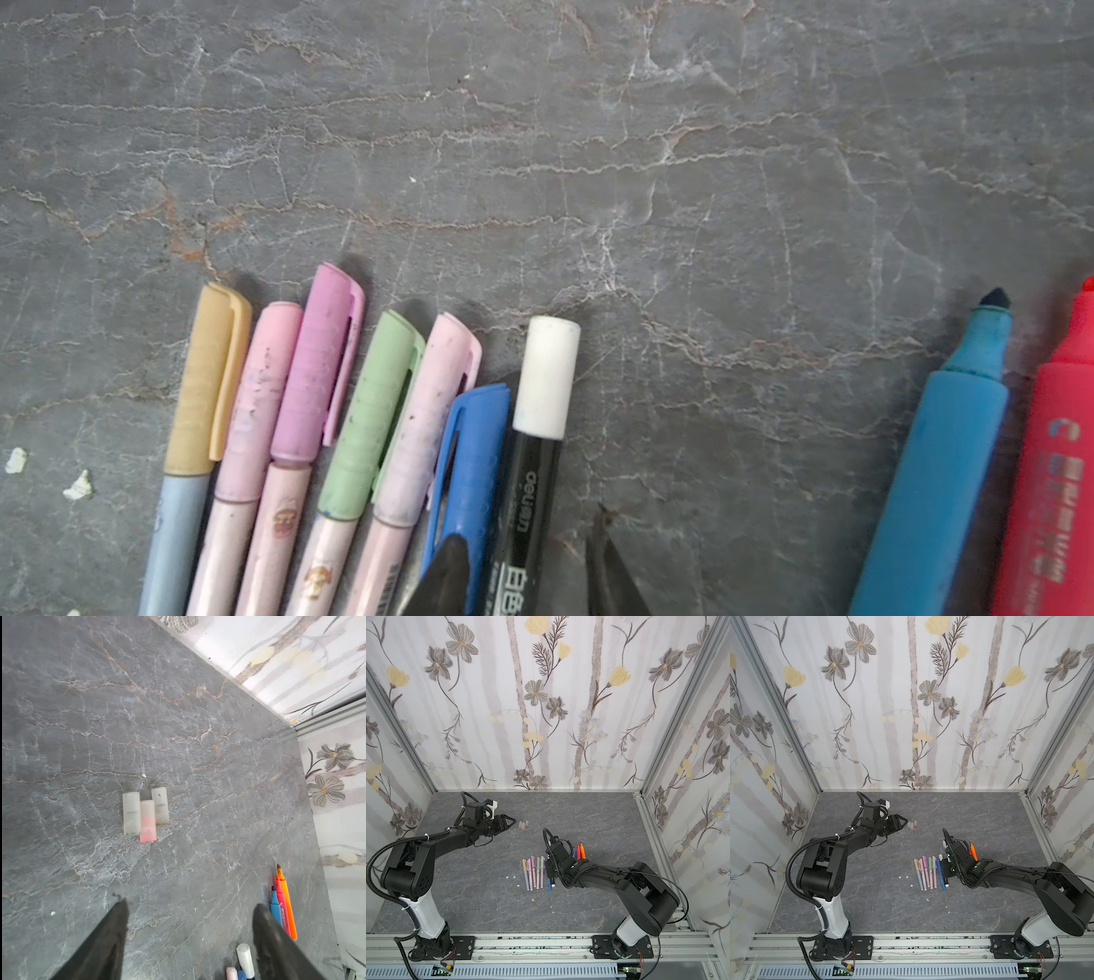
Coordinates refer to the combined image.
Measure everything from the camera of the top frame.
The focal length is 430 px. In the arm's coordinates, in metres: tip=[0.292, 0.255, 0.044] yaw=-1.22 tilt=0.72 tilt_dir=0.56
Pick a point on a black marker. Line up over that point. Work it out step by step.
Black marker: pixel (514, 576)
Going straight down, the gripper lands at: (531, 537)
Gap right in the image ~ -0.006 m
Gap up in the image ~ -0.010 m
Image right, in the arm's axes = (cos(yaw), sin(yaw)) = (cos(-1.22), sin(-1.22)) = (0.344, -0.939)
Image up, in the arm's axes = (-sin(yaw), cos(yaw)) = (0.939, 0.344)
Move = gap right * image right + gap up * image up = -0.006 * (0.344, -0.939) + (-0.010) * (0.939, 0.344) = (-0.011, 0.002) m
Target = tip + move = (0.292, 0.255) + (-0.011, 0.002) = (0.281, 0.257) m
Length of the move = sqrt((-0.011)**2 + 0.002**2) = 0.011 m
Lined up to begin with (within 0.02 m)? 0.011 < 0.02, so yes
